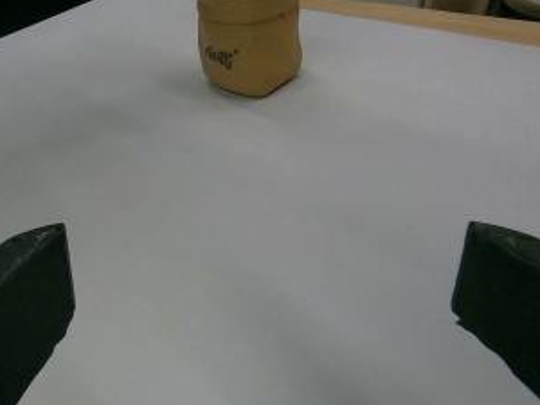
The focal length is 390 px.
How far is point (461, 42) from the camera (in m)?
0.32
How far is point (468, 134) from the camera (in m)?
0.24
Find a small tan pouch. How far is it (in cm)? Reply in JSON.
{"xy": [249, 49], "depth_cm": 28.3}
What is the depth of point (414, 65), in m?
0.31
